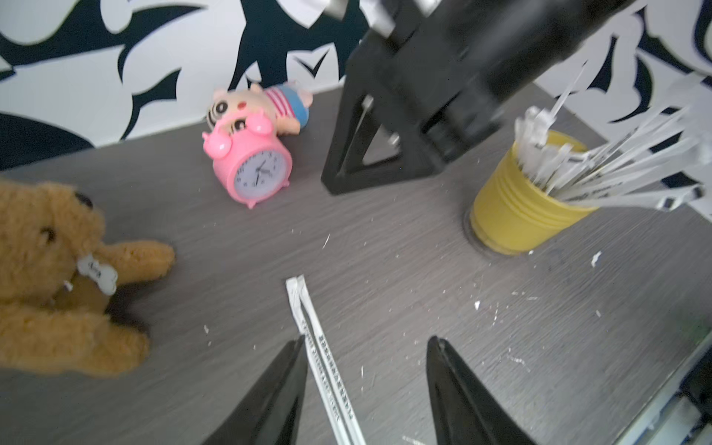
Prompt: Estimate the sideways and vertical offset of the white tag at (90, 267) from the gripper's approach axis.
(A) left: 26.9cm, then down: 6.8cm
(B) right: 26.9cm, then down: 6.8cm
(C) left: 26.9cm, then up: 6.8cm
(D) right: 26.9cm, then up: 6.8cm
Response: A

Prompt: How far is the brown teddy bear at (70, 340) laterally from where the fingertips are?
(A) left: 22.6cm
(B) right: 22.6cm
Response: A

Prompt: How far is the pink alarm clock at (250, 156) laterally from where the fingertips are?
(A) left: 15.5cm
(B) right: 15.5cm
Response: A

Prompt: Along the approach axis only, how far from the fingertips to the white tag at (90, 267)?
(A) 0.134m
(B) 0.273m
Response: A

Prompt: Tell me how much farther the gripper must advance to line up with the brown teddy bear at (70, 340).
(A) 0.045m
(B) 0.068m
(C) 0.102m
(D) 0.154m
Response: B

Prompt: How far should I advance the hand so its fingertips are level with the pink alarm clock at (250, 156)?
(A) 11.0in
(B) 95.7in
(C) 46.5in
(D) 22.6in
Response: A

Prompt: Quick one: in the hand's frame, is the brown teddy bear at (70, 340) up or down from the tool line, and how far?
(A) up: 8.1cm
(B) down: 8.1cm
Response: B

